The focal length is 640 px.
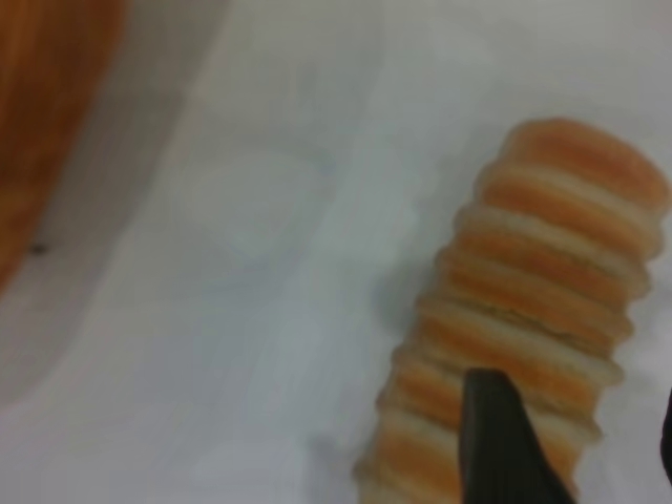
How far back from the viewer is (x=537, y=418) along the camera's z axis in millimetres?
180

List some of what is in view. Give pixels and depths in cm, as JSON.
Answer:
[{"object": "bread", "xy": [547, 285], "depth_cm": 18.6}]

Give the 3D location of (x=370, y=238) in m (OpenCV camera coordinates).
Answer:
(0.015, -0.007, 0.233)

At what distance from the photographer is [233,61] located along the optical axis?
0.25 m

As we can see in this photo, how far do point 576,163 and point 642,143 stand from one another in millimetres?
57

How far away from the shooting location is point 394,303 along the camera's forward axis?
0.23 metres

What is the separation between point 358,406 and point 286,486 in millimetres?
36

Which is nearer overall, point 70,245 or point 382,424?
point 382,424

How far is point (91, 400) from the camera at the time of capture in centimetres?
22.5

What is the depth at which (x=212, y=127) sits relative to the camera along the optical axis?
243 millimetres

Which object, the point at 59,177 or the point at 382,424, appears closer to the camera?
the point at 382,424

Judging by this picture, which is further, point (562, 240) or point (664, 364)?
point (664, 364)

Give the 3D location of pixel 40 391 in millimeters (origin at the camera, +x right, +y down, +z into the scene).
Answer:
(-102, 47, 227)

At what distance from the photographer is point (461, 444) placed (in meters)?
0.12

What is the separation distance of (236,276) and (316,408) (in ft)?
0.18

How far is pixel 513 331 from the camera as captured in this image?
18.4 centimetres

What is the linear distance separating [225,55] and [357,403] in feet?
0.46

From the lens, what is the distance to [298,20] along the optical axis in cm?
25.0
